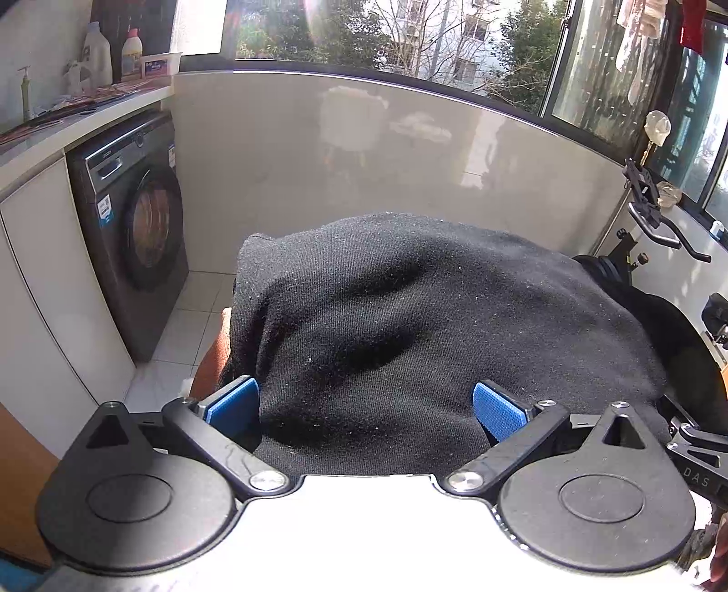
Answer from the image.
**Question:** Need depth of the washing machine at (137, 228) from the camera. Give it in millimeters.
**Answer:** Somewhere near 939 mm.

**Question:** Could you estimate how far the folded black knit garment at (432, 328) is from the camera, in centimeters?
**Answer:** It's about 16.5 cm away.

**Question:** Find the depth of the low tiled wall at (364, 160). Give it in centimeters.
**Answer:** Estimated at 132.8 cm.

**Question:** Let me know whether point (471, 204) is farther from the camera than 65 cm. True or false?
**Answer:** true

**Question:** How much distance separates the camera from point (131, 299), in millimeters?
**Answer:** That's 964 mm.

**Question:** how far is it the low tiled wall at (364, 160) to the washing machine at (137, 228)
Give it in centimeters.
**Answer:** Roughly 92.4 cm.

